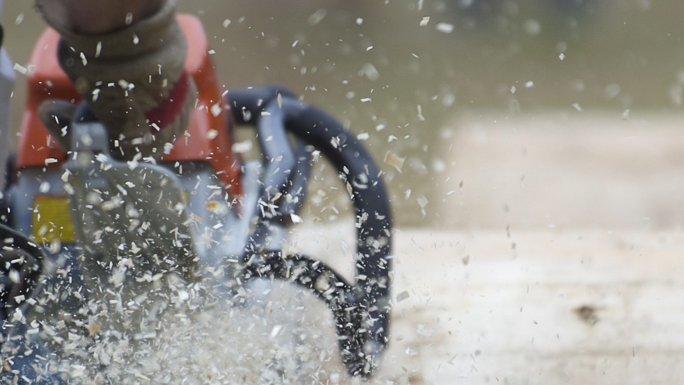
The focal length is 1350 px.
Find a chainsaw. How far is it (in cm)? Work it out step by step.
Pixel: (194, 204)
Opposite edges: (16, 166), (390, 242)
Apparent span = √((390 - 16)² + (242 - 166)²) = 382 px
Real span ≈ 31.0 cm
Depth = focal length × real span / apparent span = 1350 × 31.0 / 382 = 109.6 cm
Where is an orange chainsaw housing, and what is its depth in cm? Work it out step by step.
Pixel: (183, 149)
Opposite edges: (27, 99), (229, 119)
Apparent span = √((229 - 27)² + (119 - 99)²) = 203 px
Real span ≈ 17.8 cm
Depth = focal length × real span / apparent span = 1350 × 17.8 / 203 = 118.4 cm
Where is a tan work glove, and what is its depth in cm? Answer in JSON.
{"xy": [125, 74], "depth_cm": 89.2}
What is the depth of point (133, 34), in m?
0.87
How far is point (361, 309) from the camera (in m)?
1.09
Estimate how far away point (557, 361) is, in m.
1.21
